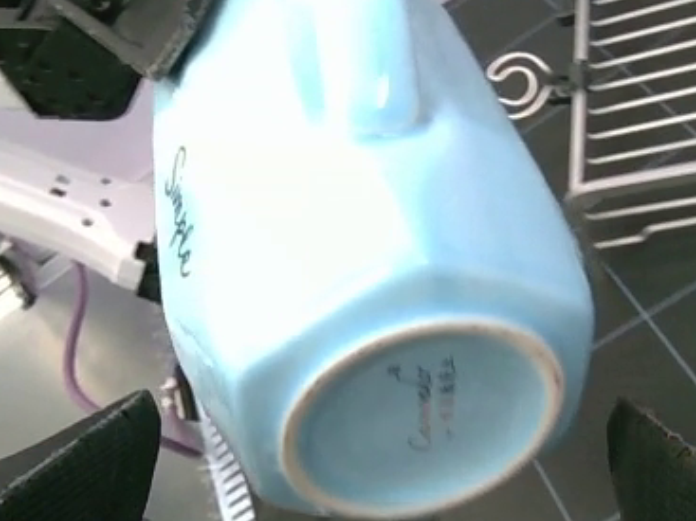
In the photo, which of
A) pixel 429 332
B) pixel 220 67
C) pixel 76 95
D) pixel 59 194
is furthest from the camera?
pixel 59 194

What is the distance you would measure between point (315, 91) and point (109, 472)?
0.234 feet

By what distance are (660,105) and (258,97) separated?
0.501 m

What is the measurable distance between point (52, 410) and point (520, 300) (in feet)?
2.269

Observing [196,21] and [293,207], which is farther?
[196,21]

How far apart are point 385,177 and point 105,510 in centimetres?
7.1

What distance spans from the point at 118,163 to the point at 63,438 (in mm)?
752

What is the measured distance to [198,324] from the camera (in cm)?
11.9

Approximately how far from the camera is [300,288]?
10.8 centimetres

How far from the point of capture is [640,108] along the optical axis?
1.850ft

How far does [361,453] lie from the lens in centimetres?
12.0

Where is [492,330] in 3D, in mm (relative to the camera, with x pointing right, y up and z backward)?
(21, -10, -106)

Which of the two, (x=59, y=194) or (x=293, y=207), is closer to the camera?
(x=293, y=207)

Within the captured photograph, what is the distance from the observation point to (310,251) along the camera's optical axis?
110 mm

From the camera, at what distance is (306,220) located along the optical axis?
112 millimetres

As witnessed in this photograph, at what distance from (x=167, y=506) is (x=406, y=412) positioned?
1.672 ft

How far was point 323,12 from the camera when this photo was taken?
11.9 centimetres

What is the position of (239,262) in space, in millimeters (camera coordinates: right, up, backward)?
(-16, 0, -115)

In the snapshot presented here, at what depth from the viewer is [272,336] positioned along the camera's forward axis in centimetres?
10.7

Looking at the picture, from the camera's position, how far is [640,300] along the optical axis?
47.5cm

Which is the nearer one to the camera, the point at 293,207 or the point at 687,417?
the point at 293,207

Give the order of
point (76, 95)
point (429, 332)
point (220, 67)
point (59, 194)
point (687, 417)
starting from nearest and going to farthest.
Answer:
point (429, 332)
point (220, 67)
point (76, 95)
point (687, 417)
point (59, 194)

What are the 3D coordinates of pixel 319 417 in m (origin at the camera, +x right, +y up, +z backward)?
(-0.004, -0.024, -0.112)
